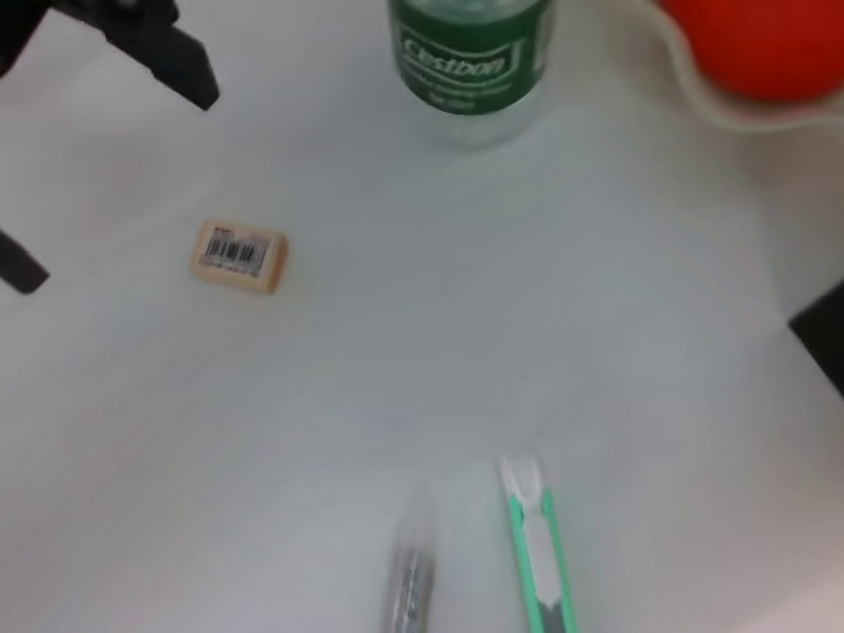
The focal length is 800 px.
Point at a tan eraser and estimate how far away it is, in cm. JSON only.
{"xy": [241, 256], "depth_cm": 29.9}
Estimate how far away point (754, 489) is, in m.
0.28
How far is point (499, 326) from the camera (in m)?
0.30
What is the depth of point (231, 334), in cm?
30.1
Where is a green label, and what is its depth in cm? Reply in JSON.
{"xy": [464, 69], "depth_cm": 26.8}
